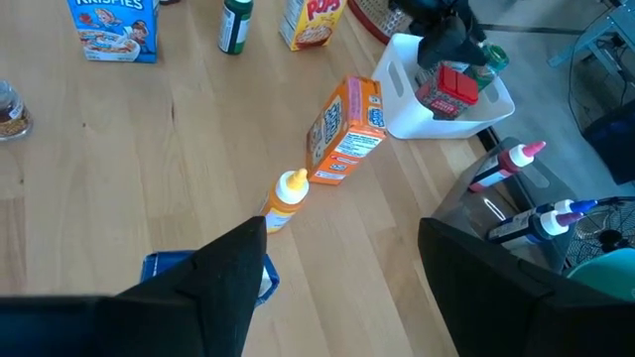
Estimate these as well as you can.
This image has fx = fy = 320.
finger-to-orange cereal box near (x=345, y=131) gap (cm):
21.2
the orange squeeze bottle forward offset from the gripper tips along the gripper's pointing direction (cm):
16.0
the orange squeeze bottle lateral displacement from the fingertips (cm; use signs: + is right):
-3.7
